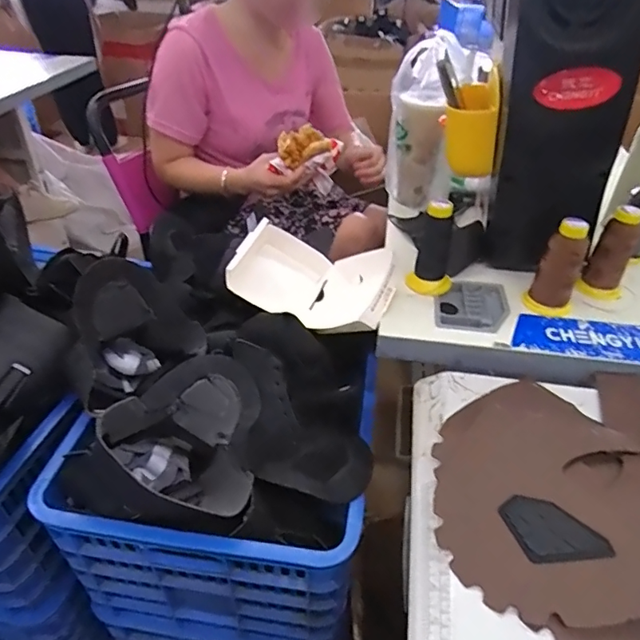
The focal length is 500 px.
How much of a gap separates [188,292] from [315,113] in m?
0.52

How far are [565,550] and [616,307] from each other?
0.38 meters

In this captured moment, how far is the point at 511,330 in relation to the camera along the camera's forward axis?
615 mm

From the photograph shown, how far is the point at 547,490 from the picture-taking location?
0.45 meters

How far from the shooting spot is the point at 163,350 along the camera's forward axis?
2.404 ft

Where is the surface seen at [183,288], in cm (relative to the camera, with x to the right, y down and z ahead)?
(-21.7, -5.0, 79.1)

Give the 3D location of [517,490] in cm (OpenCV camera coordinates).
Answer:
(18.0, 15.5, 45.2)

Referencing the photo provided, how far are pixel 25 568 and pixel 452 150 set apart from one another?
830 millimetres

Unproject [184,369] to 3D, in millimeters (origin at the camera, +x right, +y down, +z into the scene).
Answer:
(-162, 59, 594)

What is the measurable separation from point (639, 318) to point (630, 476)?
0.27 metres

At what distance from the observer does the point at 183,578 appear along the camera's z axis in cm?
65.7

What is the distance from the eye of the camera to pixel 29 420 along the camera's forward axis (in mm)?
654

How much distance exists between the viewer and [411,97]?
0.77 m

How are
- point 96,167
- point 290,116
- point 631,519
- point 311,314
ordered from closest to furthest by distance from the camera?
point 631,519, point 311,314, point 290,116, point 96,167

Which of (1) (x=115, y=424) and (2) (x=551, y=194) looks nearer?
(1) (x=115, y=424)

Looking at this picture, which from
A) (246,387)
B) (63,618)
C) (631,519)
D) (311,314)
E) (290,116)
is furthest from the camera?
(290,116)

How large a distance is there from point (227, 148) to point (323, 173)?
21.2 centimetres

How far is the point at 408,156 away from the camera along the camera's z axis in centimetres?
81.9

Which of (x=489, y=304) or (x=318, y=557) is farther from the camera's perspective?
(x=489, y=304)

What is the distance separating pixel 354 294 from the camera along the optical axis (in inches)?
27.61

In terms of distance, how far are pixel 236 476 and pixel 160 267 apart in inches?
17.07

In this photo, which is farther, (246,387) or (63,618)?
(63,618)

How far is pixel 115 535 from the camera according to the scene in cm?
58.9
